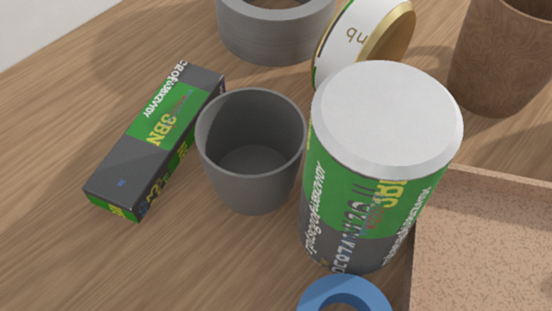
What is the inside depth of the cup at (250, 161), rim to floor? 52 mm.
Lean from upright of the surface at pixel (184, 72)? 90 deg.
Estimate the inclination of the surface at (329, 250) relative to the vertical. 0 deg.
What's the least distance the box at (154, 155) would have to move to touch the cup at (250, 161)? 24 mm.
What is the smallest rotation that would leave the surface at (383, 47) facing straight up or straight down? 90 deg.
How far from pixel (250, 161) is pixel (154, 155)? 64 mm.
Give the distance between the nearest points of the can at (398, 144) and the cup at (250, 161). 5 mm.
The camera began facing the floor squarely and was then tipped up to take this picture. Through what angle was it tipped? 34 deg.
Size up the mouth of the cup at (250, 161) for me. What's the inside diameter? 62 mm.
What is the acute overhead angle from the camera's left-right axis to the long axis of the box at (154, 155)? 66 deg.
